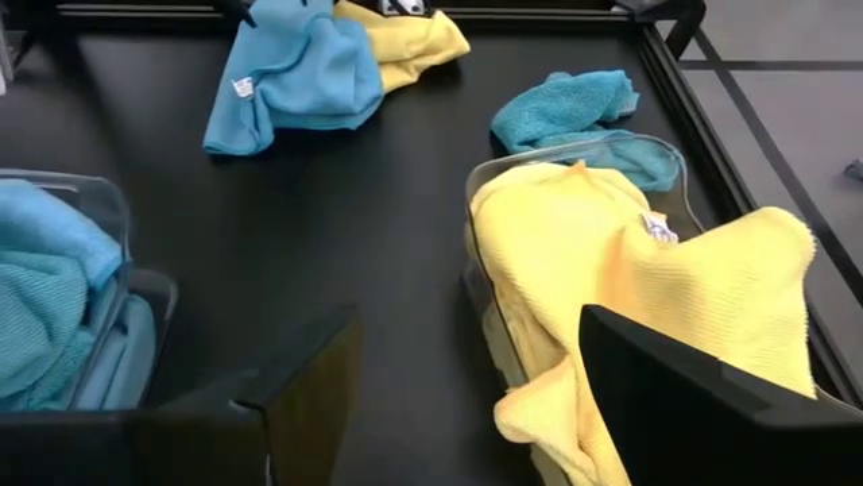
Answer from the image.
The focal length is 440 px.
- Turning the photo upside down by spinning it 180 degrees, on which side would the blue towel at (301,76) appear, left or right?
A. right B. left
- A.
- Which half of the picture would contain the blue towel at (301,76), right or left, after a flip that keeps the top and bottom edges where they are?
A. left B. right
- B.
